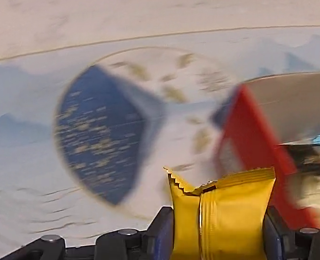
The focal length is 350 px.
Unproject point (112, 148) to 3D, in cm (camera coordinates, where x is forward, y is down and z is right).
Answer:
(36.6, 1.9, -5.0)

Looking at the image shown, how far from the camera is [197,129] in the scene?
39.4 centimetres

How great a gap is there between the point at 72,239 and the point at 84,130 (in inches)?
4.83

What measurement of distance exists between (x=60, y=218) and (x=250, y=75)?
303 millimetres

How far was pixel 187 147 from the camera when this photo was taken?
37.7 cm

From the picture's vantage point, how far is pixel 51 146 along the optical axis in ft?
1.178

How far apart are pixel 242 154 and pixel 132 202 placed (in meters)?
0.114

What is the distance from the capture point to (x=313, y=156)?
325 millimetres

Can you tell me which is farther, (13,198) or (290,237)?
(13,198)

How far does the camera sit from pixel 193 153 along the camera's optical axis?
0.373m

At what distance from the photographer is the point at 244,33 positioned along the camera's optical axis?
0.522 meters

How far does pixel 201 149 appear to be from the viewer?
0.376m

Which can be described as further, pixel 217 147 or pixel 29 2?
pixel 29 2

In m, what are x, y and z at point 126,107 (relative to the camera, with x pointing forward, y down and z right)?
(0.403, -0.026, -0.038)

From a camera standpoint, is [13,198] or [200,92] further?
[200,92]

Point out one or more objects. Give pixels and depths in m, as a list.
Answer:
- small yellow packet (220,225): 0.139 m

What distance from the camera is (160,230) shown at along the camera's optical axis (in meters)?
0.121

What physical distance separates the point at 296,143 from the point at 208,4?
0.963ft
